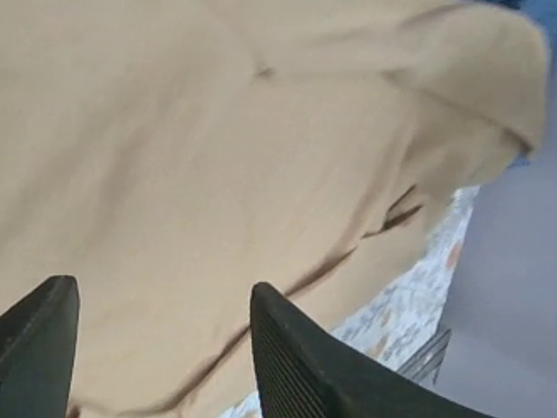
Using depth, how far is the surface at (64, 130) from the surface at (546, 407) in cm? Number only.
81.7
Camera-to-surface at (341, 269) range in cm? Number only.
52.6
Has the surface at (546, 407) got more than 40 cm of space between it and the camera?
yep
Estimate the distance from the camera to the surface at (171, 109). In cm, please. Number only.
30.9
